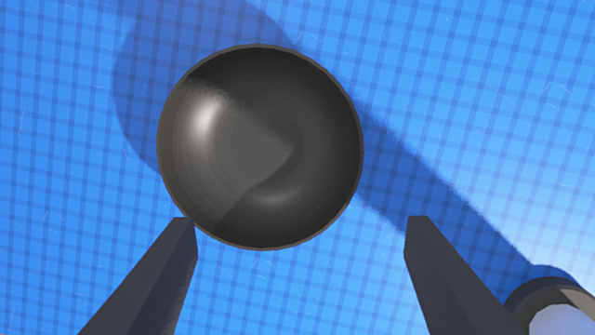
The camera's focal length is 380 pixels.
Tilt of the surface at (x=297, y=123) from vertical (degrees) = 86
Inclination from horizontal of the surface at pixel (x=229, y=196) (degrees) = 35
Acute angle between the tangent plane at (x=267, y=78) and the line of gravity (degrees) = 53
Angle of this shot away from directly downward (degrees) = 12
